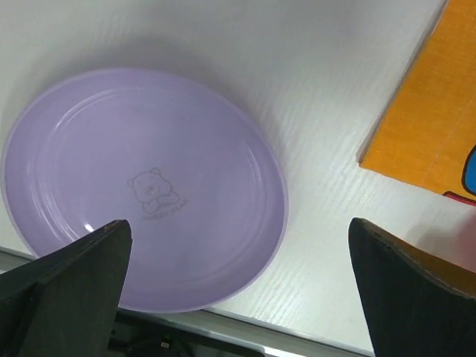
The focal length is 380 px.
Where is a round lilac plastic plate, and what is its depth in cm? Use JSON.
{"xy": [143, 147], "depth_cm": 27.2}
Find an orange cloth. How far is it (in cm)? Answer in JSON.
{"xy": [459, 134], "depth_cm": 25.7}
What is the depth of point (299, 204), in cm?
28.9
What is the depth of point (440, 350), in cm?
8.1
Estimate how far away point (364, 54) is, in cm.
23.6
